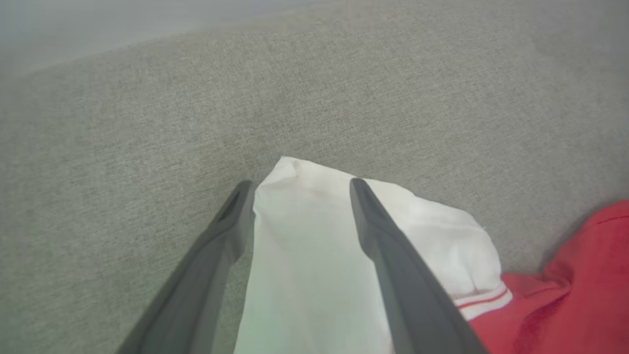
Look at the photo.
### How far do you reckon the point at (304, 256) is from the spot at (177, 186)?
8.7 cm

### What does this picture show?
Two dark gripper fingers reach over white and red fabric lying on a grey textured surface.

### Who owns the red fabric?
The photo can't show that.

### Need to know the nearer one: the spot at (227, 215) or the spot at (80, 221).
The spot at (227, 215)

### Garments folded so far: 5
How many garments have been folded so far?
So far, 5 garments have been folded.

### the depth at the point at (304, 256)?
14.0 cm

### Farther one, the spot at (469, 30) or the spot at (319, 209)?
The spot at (469, 30)

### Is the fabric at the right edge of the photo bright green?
No, it's red.

